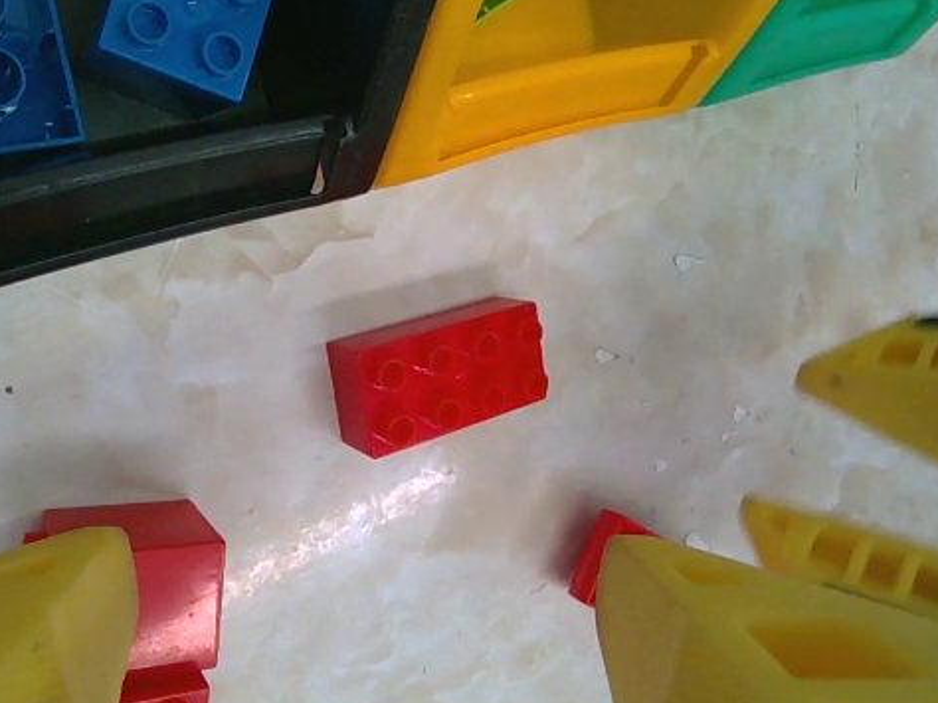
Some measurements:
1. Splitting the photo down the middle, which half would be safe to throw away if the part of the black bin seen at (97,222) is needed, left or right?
Right
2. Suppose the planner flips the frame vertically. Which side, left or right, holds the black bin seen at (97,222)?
Left
